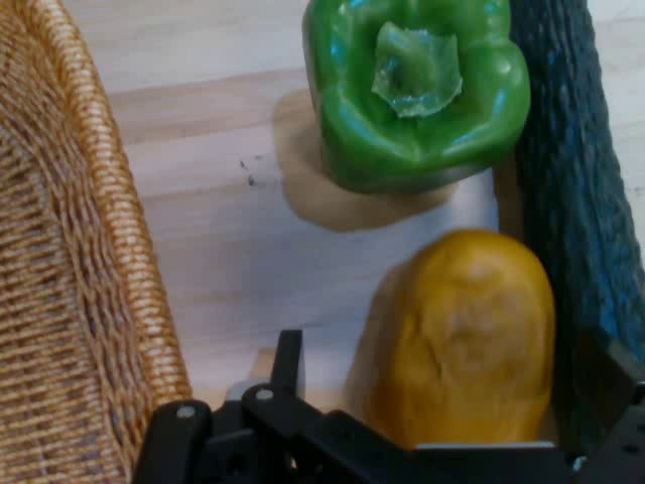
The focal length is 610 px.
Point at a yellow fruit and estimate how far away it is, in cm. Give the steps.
Pixel: (467, 377)
Endpoints: (395, 332), (553, 352)
Size in pixels = √((553 - 395)² + (352 - 332)²) = 159 px
Physical size ≈ 5.3 cm
Distance from the camera = focal length · physical size / size in pixels = 610 · 5.3 / 159 = 20.3 cm
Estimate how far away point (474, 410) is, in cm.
20.0
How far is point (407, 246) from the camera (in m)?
0.261
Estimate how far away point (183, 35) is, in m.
0.279
